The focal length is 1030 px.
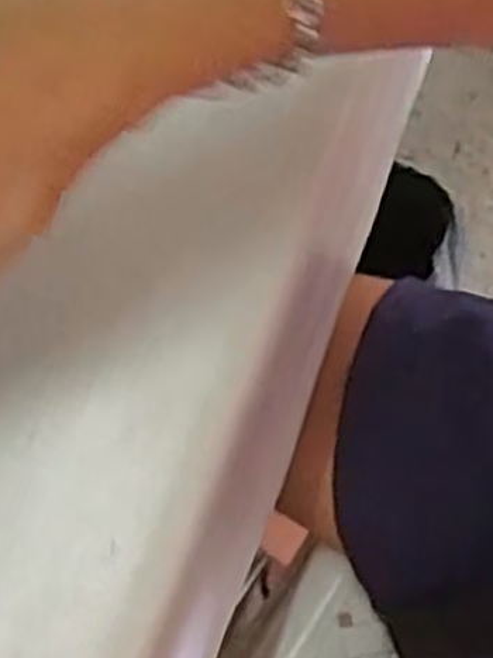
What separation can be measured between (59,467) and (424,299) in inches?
10.60

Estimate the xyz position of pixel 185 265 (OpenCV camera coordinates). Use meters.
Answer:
(-0.018, -0.018, 0.298)

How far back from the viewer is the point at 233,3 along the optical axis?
0.214 m

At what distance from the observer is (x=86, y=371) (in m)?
0.285

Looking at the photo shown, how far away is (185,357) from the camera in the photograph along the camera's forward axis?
291 mm

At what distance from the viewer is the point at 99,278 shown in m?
0.290

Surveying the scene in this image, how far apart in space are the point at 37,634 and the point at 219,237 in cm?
11.8

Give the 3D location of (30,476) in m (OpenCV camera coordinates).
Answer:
(-0.057, 0.039, 0.275)

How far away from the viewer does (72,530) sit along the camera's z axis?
0.271m

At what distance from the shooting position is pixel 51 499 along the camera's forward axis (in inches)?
10.77

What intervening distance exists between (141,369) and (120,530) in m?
0.043

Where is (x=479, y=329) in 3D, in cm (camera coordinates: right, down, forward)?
(10.7, -0.1, 48.3)

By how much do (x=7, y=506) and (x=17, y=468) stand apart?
0.033 feet

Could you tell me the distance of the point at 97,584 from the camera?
26.8 centimetres

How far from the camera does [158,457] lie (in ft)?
0.925

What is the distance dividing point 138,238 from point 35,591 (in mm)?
98

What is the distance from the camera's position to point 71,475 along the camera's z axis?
10.88 inches

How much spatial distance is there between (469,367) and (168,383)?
219 millimetres
